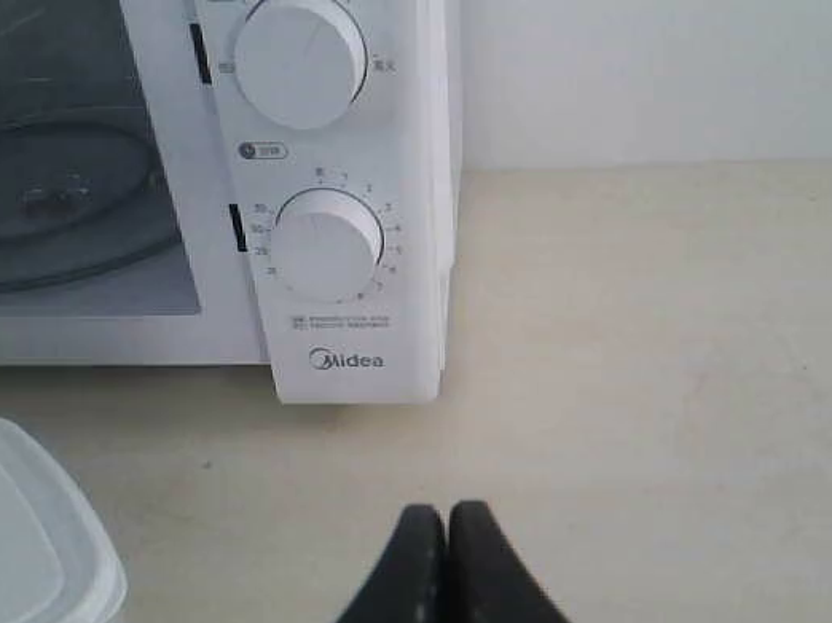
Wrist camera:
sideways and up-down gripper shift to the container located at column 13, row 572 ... 14.2 cm to the left, 9.0 cm down.
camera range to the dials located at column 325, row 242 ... 32.7 cm.
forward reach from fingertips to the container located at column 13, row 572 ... 12.2 cm.
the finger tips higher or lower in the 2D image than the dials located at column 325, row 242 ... Lower.
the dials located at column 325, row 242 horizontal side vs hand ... Left.
